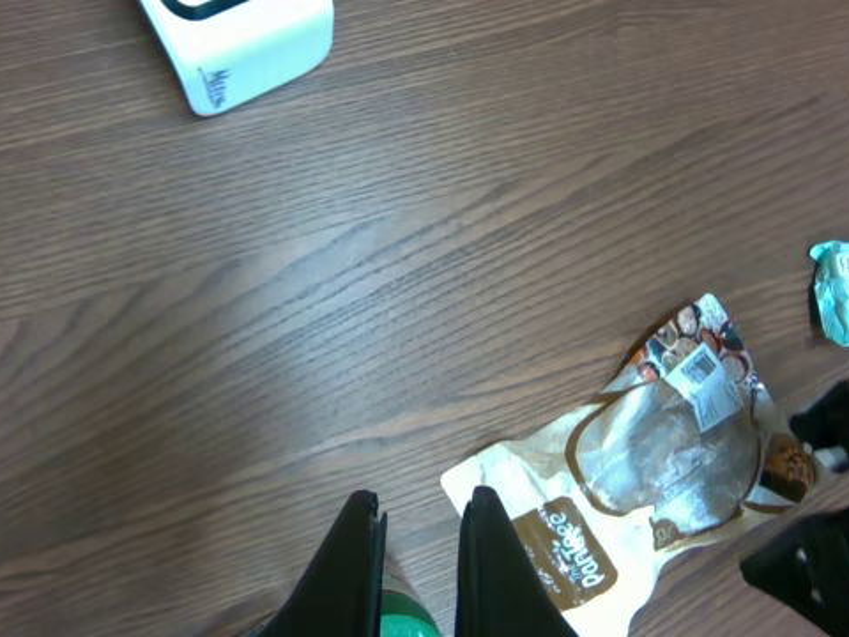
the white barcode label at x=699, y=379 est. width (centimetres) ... 3.3
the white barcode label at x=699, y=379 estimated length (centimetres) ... 4.8
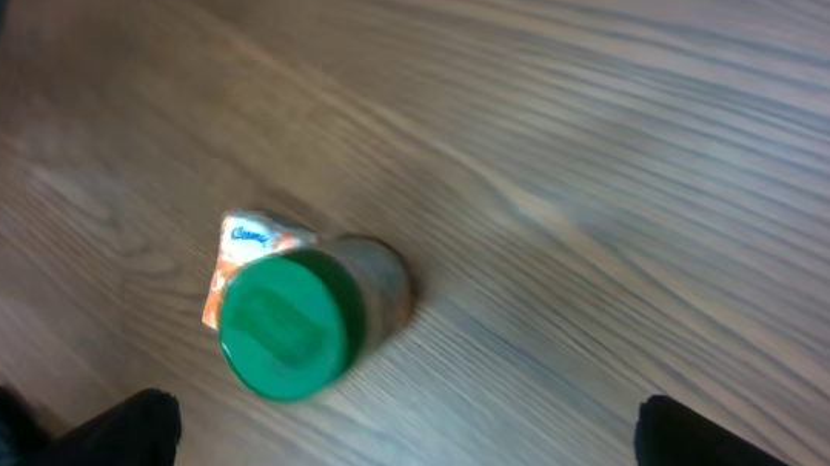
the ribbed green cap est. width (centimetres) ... 6.7
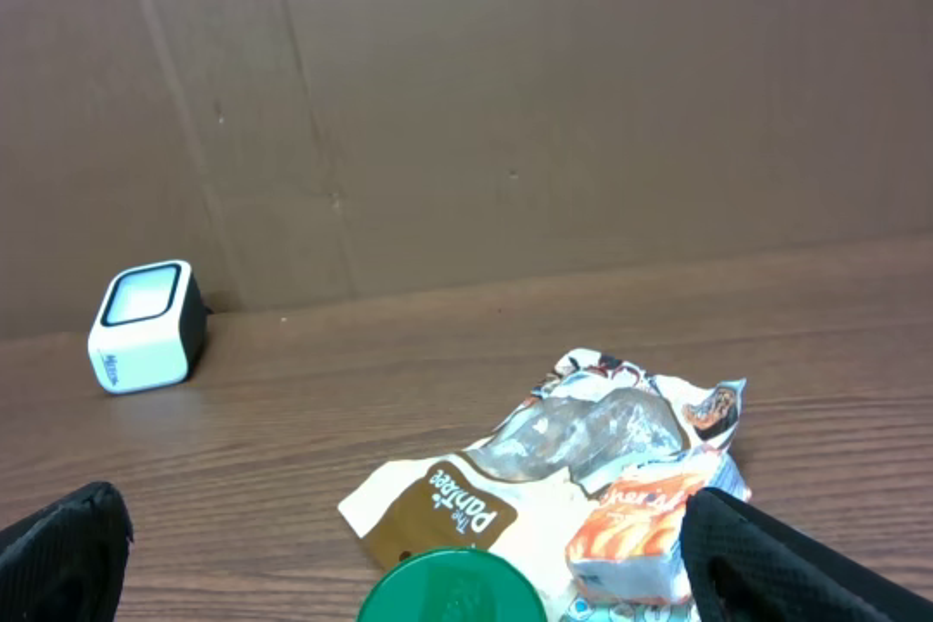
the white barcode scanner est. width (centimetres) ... 11.4
